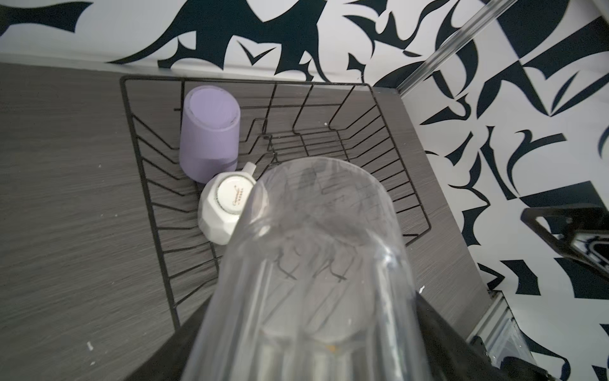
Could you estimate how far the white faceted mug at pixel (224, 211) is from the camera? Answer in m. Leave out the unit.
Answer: 0.228
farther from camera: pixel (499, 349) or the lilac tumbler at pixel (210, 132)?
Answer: pixel (499, 349)
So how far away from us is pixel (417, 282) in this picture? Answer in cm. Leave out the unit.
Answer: 52.7
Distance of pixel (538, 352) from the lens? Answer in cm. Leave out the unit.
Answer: 63.8
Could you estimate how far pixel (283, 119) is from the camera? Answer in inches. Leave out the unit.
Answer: 19.3
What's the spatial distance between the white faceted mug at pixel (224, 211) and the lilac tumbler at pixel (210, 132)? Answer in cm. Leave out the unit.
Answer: 8.4
